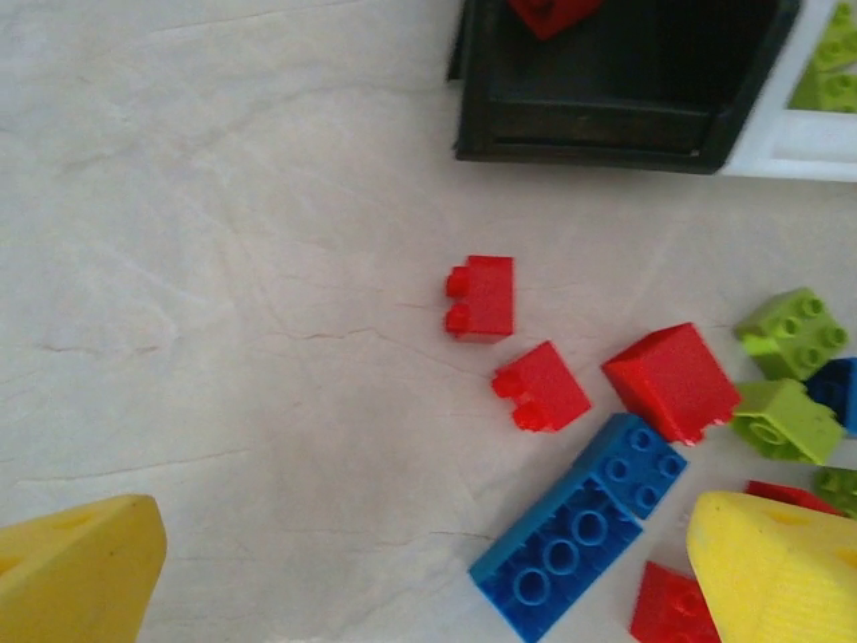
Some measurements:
If the gripper's fingertips can travel only 29 centimetres, is the small red lego at x=549, y=398 within reach? Answer in JSON.

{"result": true}

With the gripper held still, toward which side of the image should the blue brick at x=632, y=461 be moved to come in line with it? Answer in JSON.

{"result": "left"}

